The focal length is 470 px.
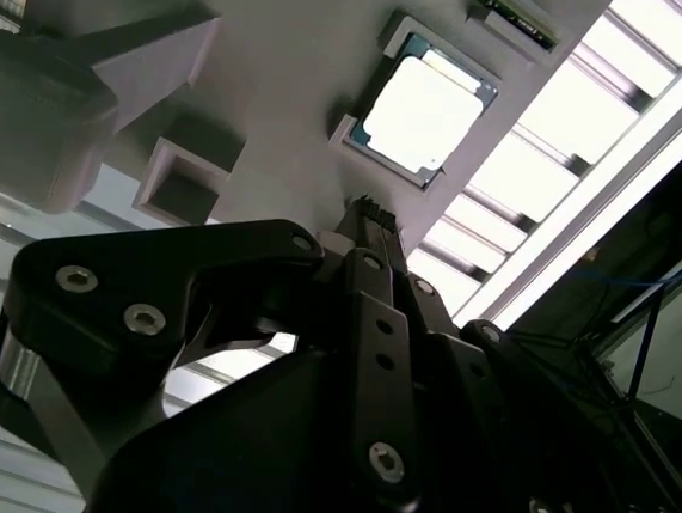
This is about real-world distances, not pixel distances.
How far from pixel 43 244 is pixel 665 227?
1332 mm

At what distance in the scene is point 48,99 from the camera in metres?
0.089

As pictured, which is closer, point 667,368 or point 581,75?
point 581,75

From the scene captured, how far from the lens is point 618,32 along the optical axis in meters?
0.215

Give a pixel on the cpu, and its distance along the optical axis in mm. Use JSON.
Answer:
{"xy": [424, 104], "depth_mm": 210}

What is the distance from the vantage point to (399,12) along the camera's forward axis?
20.4cm

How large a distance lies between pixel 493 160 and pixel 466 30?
6.6 cm

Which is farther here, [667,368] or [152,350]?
[667,368]

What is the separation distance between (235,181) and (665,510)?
211 millimetres

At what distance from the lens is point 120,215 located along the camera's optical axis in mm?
258

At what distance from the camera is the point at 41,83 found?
0.290 ft

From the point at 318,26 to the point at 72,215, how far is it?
0.549 ft

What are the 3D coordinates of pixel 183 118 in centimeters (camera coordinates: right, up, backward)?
(-7.4, 6.5, -22.0)

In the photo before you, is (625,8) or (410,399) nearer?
(410,399)

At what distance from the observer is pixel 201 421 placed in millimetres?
65

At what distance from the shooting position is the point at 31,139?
0.091 metres

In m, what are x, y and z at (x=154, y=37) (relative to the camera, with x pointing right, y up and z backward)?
(-0.056, 0.066, -0.140)

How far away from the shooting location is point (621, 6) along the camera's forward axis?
0.210m
